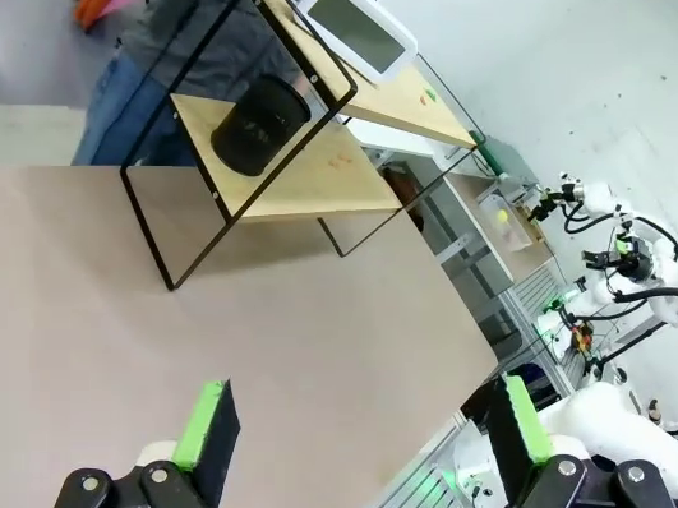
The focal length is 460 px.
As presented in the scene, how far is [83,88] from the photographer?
6.146ft

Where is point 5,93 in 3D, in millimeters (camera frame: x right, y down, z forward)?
(-1404, -677, 1510)

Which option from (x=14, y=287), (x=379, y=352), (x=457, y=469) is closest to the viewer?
(x=14, y=287)

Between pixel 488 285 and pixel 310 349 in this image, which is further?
pixel 488 285

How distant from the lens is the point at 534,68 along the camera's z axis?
10.303 ft

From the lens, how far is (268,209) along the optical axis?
1.797 ft

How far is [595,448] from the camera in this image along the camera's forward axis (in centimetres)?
75.1

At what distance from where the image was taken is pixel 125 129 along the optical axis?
0.850m

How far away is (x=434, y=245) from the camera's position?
3.441 metres

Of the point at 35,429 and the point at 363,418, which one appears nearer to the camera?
the point at 35,429

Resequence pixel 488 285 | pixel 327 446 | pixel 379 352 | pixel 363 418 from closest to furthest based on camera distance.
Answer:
pixel 327 446 < pixel 363 418 < pixel 379 352 < pixel 488 285

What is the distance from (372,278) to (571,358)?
1633 millimetres

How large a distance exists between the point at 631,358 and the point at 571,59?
90.78 inches

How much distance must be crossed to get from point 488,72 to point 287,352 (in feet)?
10.614

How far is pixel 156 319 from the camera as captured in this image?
0.539 meters

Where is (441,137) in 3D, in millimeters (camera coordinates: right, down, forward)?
(138, -158, 604)

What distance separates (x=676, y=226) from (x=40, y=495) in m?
3.572

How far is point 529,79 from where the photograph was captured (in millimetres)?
3181

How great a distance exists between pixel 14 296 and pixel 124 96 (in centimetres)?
53.1

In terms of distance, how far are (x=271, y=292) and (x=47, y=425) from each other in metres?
0.401

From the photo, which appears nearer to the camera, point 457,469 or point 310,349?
point 310,349

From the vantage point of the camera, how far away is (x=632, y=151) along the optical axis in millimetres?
2804

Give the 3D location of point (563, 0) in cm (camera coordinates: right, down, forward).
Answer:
(158.1, -178.2, 264.7)
